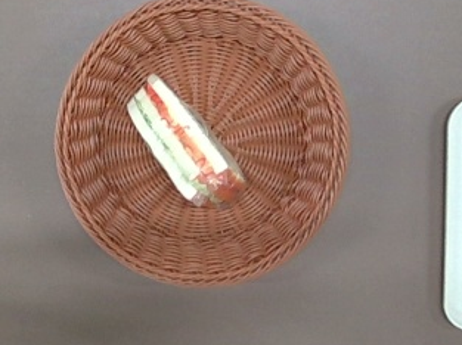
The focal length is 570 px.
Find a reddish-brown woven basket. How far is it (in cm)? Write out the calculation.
Pixel: (239, 64)
Edges: (117, 259), (287, 21)
Apparent size = sqrt((287 - 117)^2 + (259 - 21)^2) = 292 px
True size: about 29.5 cm
Distance = focal length * true size / apparent size = 570 * 29.5 / 292 = 57.6 cm
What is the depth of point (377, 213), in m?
0.636
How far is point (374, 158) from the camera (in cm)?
62.5
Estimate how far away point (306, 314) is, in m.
0.658
